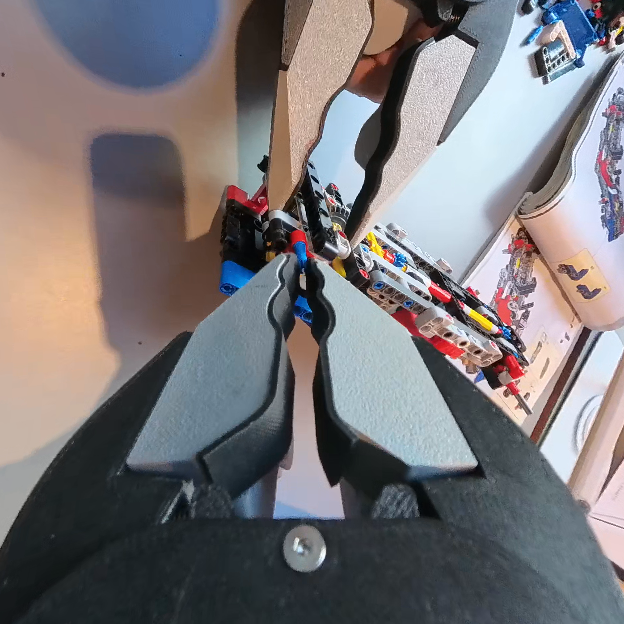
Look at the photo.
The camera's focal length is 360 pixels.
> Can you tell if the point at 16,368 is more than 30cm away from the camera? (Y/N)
N.
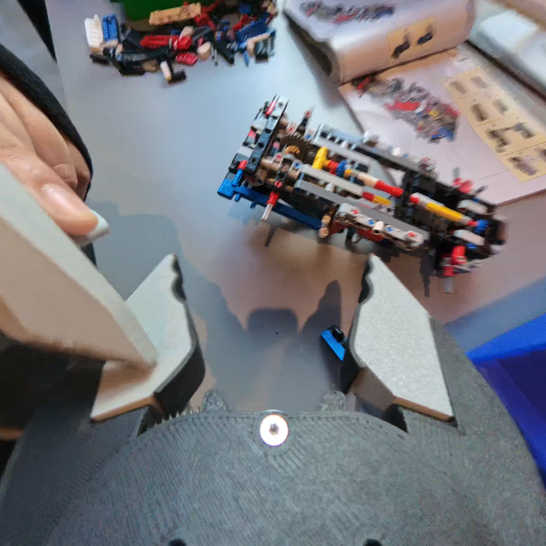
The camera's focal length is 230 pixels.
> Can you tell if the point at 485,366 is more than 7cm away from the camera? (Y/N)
Y.
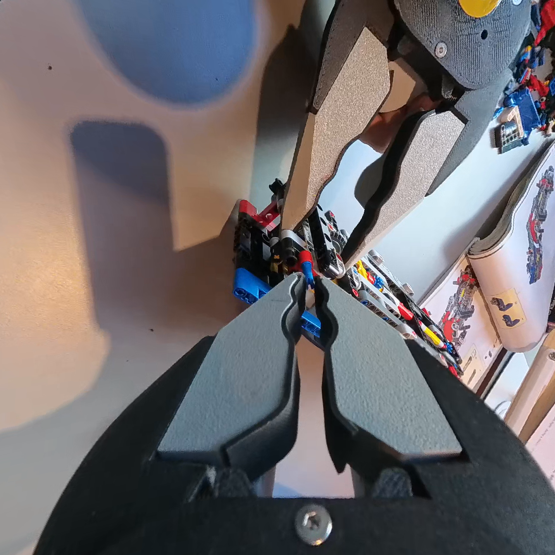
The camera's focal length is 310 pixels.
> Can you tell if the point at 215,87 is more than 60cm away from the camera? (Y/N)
N.
